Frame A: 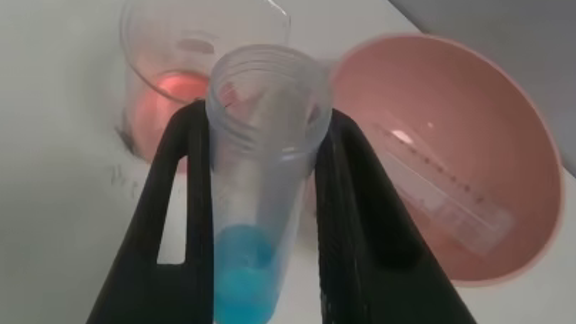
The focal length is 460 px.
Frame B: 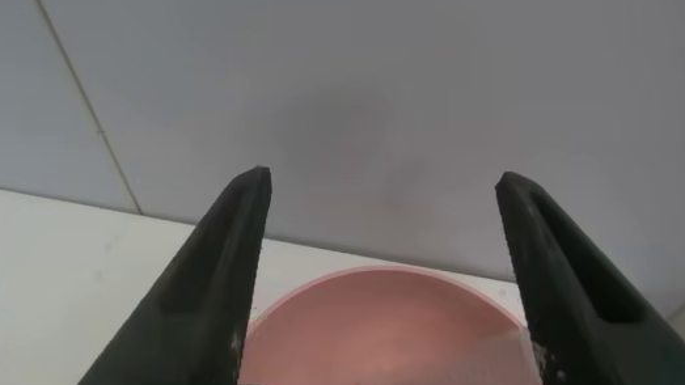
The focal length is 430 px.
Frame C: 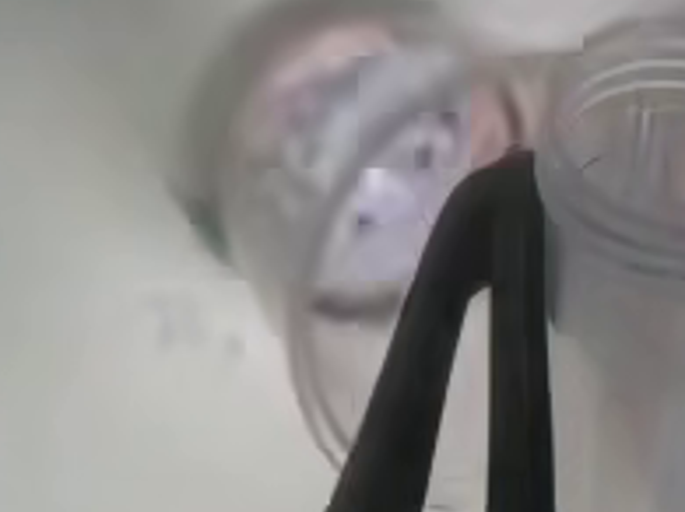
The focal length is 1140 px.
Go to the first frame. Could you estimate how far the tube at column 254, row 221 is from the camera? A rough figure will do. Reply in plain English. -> 12cm from the camera.
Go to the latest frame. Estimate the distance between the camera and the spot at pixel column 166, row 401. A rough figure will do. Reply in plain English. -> Its depth is about 28cm.
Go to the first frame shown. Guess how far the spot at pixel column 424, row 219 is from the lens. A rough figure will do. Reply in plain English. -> Looks like 31cm.
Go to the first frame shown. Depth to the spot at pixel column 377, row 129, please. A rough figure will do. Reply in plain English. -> It's 32cm away.
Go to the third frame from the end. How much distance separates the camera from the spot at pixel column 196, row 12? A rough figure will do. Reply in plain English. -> 34cm.
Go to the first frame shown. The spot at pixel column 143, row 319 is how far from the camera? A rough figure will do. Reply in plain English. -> It's about 7cm away.
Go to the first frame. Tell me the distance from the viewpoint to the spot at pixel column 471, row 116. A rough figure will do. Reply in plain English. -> Somewhere near 32cm.
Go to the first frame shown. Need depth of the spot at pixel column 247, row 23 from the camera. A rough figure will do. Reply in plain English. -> It's about 35cm away.
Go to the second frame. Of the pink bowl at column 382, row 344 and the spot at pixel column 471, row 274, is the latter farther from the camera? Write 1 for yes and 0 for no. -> 1
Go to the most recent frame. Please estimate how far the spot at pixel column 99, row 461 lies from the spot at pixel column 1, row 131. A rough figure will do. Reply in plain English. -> I get 8cm.
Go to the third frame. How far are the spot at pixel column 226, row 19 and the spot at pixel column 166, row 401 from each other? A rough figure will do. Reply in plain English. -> Roughly 9cm.
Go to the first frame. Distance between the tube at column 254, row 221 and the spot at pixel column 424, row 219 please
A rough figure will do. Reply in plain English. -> Just about 21cm.
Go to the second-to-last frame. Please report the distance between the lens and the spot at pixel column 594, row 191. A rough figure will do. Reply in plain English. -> Close to 23cm.
